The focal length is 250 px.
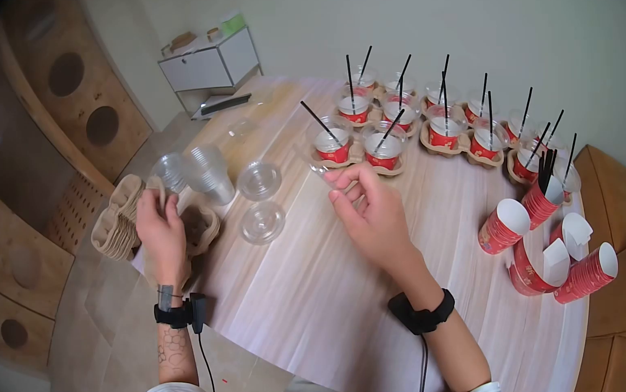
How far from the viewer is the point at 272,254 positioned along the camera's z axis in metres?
0.480

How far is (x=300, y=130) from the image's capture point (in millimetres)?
655

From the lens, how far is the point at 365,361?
340 mm

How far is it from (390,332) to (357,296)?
8.8 centimetres

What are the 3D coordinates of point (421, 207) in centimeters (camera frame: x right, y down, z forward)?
(22.3, 2.3, 48.0)

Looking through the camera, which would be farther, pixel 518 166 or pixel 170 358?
pixel 518 166

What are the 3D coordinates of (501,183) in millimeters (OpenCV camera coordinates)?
(446, -37, 472)

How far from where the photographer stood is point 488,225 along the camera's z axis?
0.364 m

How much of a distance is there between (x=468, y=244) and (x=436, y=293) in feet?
0.690

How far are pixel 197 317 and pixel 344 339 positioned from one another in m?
0.255

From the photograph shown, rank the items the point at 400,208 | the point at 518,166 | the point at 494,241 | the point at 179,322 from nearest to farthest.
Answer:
the point at 400,208, the point at 179,322, the point at 494,241, the point at 518,166

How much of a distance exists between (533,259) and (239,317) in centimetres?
61.7

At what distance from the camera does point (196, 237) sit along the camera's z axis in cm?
52.5

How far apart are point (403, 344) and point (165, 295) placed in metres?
0.393

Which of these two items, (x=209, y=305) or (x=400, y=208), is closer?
(x=400, y=208)

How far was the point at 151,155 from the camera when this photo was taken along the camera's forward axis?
209.6 centimetres

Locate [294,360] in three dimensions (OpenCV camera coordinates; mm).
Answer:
(-34, 277, 357)

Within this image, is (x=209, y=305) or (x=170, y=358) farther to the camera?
(x=209, y=305)

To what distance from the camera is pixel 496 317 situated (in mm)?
321

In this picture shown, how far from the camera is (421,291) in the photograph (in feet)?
0.868

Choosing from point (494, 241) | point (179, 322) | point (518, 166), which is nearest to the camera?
point (179, 322)

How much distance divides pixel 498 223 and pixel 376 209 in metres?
0.250

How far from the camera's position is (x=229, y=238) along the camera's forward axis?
512mm
